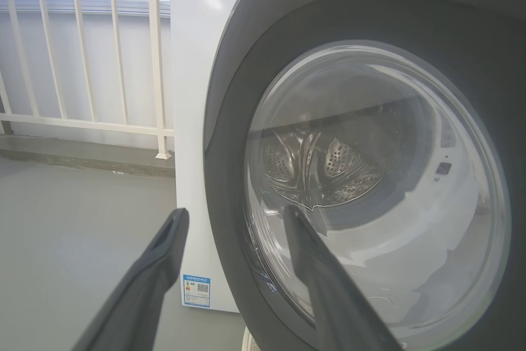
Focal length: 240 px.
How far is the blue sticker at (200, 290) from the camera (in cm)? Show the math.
Actual size ≈ 6.2 cm
Edge pixels: (184, 290), (210, 291)
Size in pixels = √((210 − 184)² + (291 − 290)²) = 26 px
Distance = focal length × actual size / size in pixels = 240 × 6.2 / 26 = 57.2 cm
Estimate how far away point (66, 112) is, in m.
1.225
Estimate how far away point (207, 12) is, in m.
0.344
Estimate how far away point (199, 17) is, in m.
0.347
